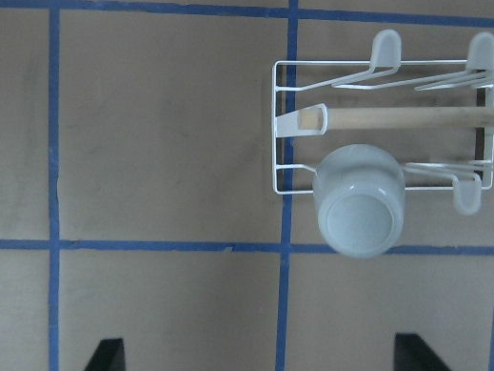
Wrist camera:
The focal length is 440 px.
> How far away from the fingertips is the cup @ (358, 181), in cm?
17.8 cm
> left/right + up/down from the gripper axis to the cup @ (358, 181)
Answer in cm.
8.1 cm right, 4.4 cm up
